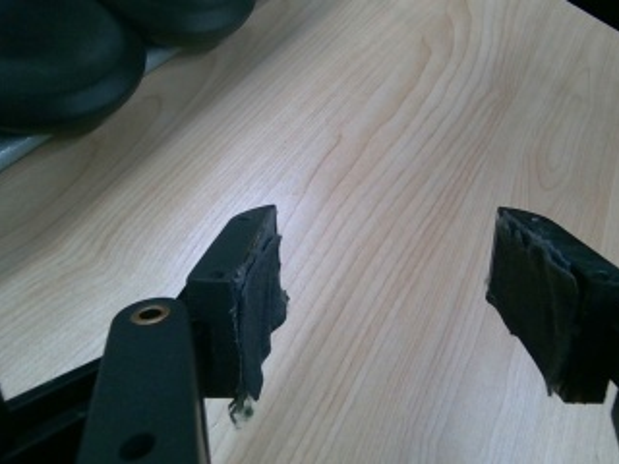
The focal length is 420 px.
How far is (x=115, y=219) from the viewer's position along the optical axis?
0.199m

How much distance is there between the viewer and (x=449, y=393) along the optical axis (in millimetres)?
187

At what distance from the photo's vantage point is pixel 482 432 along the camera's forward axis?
181 mm

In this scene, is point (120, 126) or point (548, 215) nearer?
point (120, 126)

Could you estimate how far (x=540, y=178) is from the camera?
0.886 feet

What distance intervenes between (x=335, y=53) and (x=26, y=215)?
20.8 centimetres

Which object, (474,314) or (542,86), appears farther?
(542,86)

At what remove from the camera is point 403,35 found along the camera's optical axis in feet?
1.046

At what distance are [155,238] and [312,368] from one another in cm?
9.2

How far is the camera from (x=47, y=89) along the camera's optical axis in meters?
0.184

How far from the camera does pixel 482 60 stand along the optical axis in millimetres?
325

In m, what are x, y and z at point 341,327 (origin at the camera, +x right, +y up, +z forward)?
(0.015, -0.044, 0.193)

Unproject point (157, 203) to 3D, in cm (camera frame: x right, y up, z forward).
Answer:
(-7.2, 1.3, 20.7)

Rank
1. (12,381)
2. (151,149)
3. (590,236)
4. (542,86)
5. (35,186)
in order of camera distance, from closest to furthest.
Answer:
(12,381) → (35,186) → (151,149) → (590,236) → (542,86)

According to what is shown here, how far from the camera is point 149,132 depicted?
8.94 inches

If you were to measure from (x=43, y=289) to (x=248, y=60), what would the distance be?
17.4 cm

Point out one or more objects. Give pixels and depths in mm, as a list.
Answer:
- black shoes (29, 49): 192 mm

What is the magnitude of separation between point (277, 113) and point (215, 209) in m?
0.077
